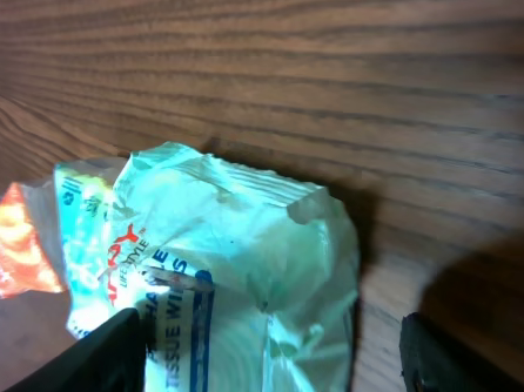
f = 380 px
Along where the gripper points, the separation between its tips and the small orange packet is 0.071 meters.
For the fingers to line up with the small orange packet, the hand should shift 0.124 meters to the left.
